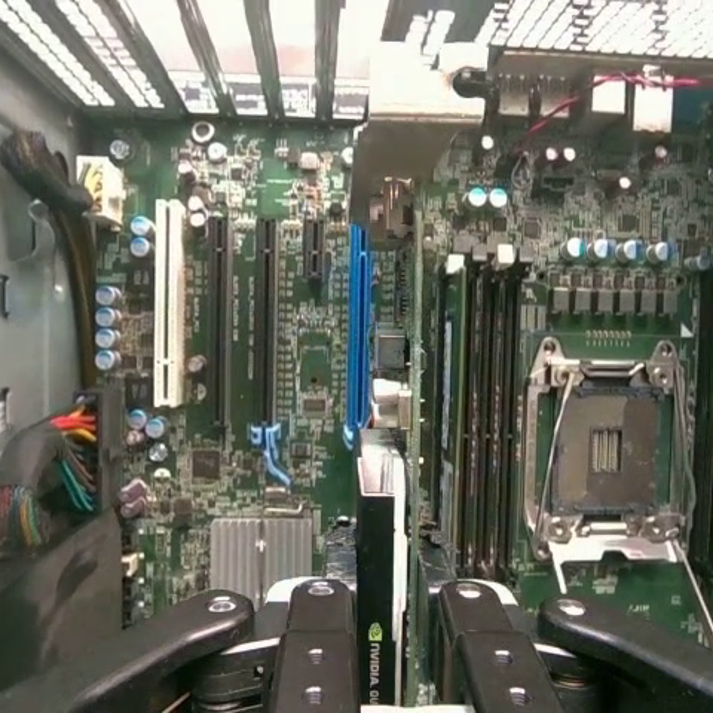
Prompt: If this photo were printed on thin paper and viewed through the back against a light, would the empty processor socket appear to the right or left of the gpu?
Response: Left

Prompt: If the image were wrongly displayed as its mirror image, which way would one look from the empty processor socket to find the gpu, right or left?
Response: Right

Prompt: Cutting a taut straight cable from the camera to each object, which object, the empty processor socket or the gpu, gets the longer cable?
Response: The empty processor socket

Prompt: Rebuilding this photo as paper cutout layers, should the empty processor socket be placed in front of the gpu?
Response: No

